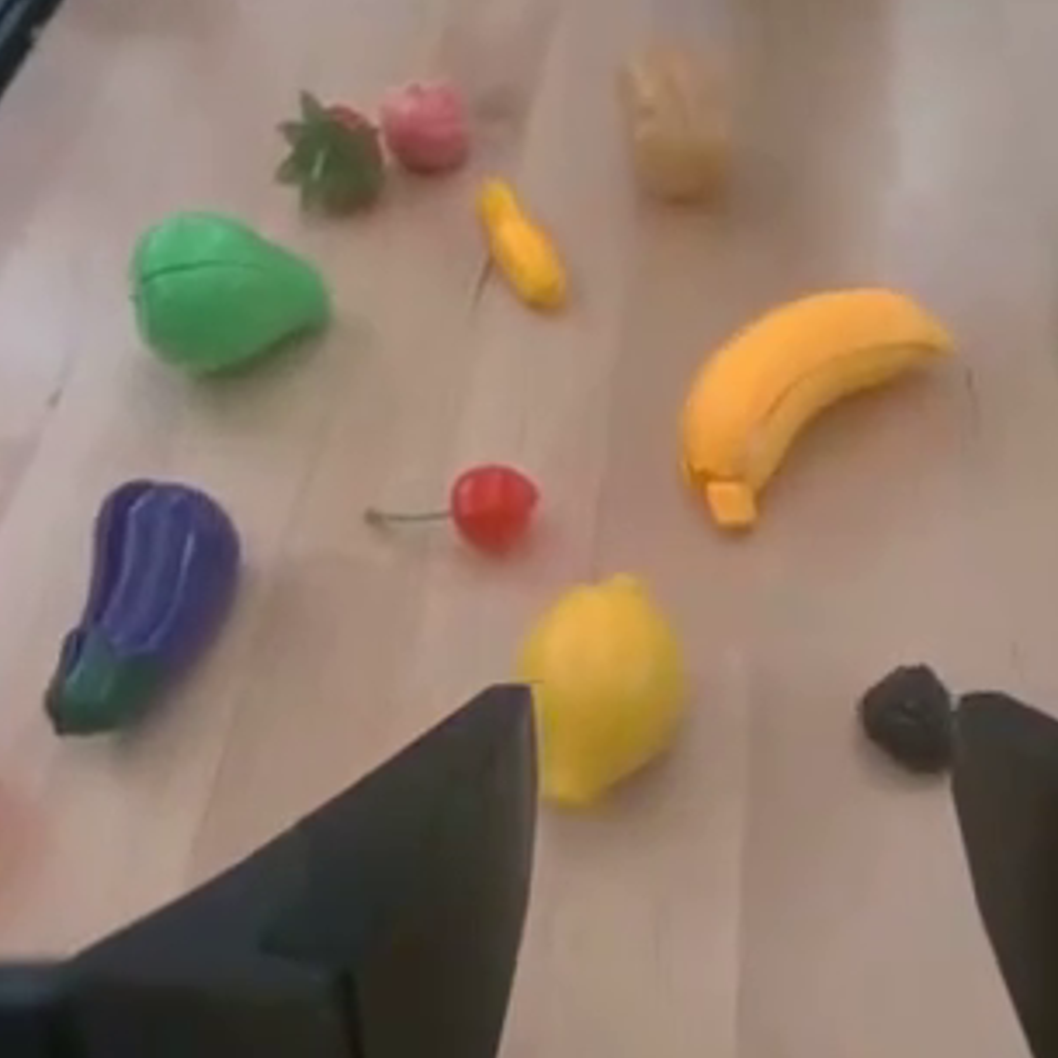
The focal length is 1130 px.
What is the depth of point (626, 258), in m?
0.40
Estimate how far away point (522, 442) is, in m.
0.36
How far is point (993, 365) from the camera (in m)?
0.36
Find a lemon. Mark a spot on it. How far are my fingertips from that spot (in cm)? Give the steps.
Where the fingertips would meet: at (747, 774), depth: about 10.9 cm
Lemon: at (598, 685), depth: about 26.6 cm
Forward = object depth - fingertip depth = 26.6 - 10.9 = 15.7 cm
Right of the fingertips: about -2.0 cm
Down from the fingertips: about 0.6 cm
Straight-line distance = sqrt(forward^2 + right^2 + down^2) = sqrt(15.7^2 + (-2.0)^2 + 0.6^2) = 15.8 cm
